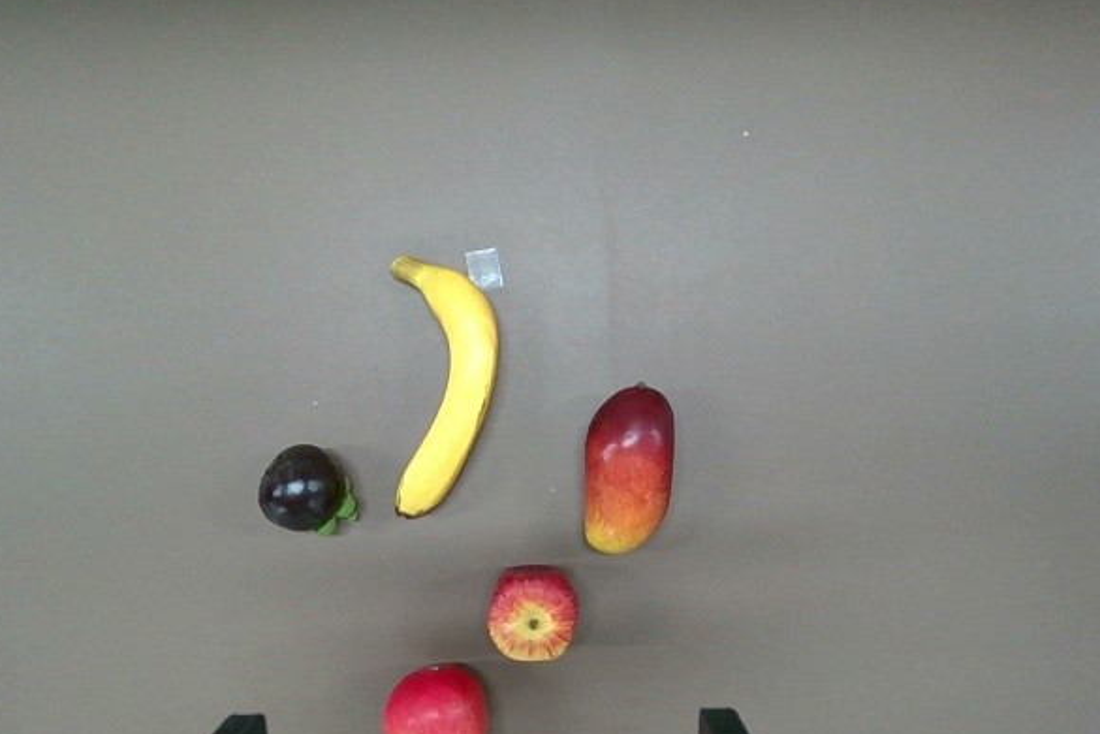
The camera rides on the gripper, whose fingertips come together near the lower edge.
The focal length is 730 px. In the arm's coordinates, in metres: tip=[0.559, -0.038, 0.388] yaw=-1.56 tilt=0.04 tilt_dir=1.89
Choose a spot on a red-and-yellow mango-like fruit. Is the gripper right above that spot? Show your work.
Red-and-yellow mango-like fruit: pixel (630, 433)
Going straight down, the gripper lands at: (540, 482)
Offset right in the image ~ 0.063 m
Offset up in the image ~ 0.040 m
Image right, in the arm's axes = (cos(yaw), sin(yaw)) = (cos(-1.56), sin(-1.56)) = (0.011, -1.000)
Image up, in the arm's axes = (-sin(yaw), cos(yaw)) = (1.000, 0.011)
Move = offset right * image right + offset up * image up = 0.063 * (0.011, -1.000) + 0.040 * (1.000, 0.011) = (0.041, -0.063) m
Target = tip + move = (0.559, -0.038) + (0.041, -0.063) = (0.600, -0.101) m
Length of the move = sqrt(0.041**2 + (-0.063)**2) = 0.075 m
Lined up (within 0.02 m)? 0.075 >= 0.02, so no
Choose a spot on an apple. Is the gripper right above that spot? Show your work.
Apple: pixel (534, 603)
Going straight down, the gripper lands at: (540, 482)
Offset right in the image ~ -0.003 m
Offset up in the image ~ -0.076 m
Image right, in the arm's axes = (cos(yaw), sin(yaw)) = (cos(-1.56), sin(-1.56)) = (0.011, -1.000)
Image up, in the arm's axes = (-sin(yaw), cos(yaw)) = (1.000, 0.011)
Move = offset right * image right + offset up * image up = -0.003 * (0.011, -1.000) + (-0.076) * (1.000, 0.011) = (-0.076, 0.002) m
Target = tip + move = (0.559, -0.038) + (-0.076, 0.002) = (0.483, -0.036) m
Length of the move = sqrt((-0.076)**2 + 0.002**2) = 0.076 m
Lined up (within 0.02 m)? 0.076 >= 0.02, so no
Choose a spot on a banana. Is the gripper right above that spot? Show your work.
Banana: pixel (463, 311)
Going straight down, the gripper lands at: (540, 482)
Offset right in the image ~ -0.052 m
Offset up in the image ~ 0.127 m
Image right, in the arm's axes = (cos(yaw), sin(yaw)) = (cos(-1.56), sin(-1.56)) = (0.011, -1.000)
Image up, in the arm's axes = (-sin(yaw), cos(yaw)) = (1.000, 0.011)
Move = offset right * image right + offset up * image up = -0.052 * (0.011, -1.000) + 0.127 * (1.000, 0.011) = (0.126, 0.053) m
Target = tip + move = (0.559, -0.038) + (0.126, 0.053) = (0.685, 0.015) m
Length of the move = sqrt(0.126**2 + 0.053**2) = 0.137 m
Lined up (within 0.02 m)? 0.137 >= 0.02, so no
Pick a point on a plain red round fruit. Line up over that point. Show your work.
Plain red round fruit: pixel (439, 716)
Going straight down, the gripper lands at: (540, 482)
Offset right in the image ~ -0.073 m
Offset up in the image ~ -0.157 m
Image right, in the arm's axes = (cos(yaw), sin(yaw)) = (cos(-1.56), sin(-1.56)) = (0.011, -1.000)
Image up, in the arm's axes = (-sin(yaw), cos(yaw)) = (1.000, 0.011)
Move = offset right * image right + offset up * image up = -0.073 * (0.011, -1.000) + (-0.157) * (1.000, 0.011) = (-0.158, 0.071) m
Target = tip + move = (0.559, -0.038) + (-0.158, 0.071) = (0.401, 0.033) m
Length of the move = sqrt((-0.158)**2 + 0.071**2) = 0.173 m
Lined up already (within 0.02 m)? 0.173 >= 0.02, so no
